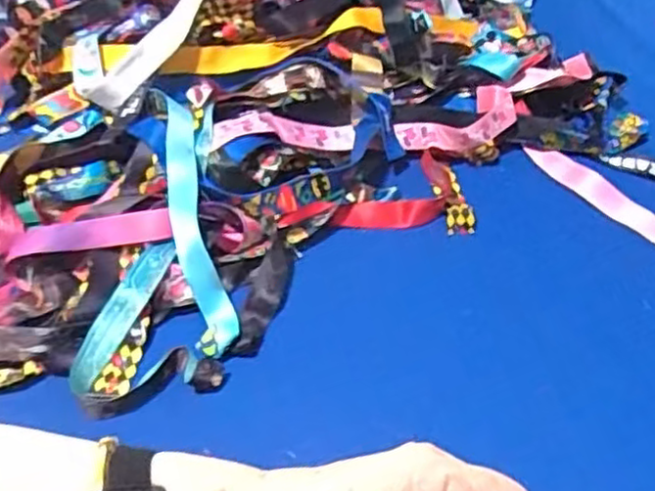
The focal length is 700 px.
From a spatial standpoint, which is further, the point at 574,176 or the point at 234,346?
the point at 574,176

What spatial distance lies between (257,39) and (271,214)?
171mm

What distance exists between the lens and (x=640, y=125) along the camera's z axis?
0.604 meters

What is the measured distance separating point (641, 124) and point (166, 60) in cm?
40.6

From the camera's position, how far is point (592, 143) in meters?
0.588

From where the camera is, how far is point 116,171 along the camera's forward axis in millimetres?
512

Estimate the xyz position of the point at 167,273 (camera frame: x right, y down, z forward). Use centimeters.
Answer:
(-10.4, 1.8, 46.4)

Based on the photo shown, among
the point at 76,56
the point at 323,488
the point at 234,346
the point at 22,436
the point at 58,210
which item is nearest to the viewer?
the point at 323,488

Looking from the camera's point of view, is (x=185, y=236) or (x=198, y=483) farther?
(x=185, y=236)

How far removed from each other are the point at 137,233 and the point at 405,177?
0.695ft

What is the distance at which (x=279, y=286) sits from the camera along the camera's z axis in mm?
473

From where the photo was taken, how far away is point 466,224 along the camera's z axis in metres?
0.522

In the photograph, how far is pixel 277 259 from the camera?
475 millimetres

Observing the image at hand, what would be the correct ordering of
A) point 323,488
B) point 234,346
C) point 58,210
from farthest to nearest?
point 58,210 → point 234,346 → point 323,488

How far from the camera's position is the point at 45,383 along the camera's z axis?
0.433 metres

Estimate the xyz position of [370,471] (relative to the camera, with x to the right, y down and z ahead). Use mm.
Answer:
(20, 103, 319)

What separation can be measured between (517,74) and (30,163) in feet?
1.294

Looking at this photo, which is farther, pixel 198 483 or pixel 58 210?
pixel 58 210

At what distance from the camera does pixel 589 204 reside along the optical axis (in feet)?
1.802

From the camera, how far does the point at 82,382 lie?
1.409ft

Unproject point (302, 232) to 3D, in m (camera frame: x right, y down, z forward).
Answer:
(-0.018, -0.010, 0.510)

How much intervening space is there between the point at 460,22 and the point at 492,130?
0.472 feet

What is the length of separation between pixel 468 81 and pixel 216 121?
0.216 meters
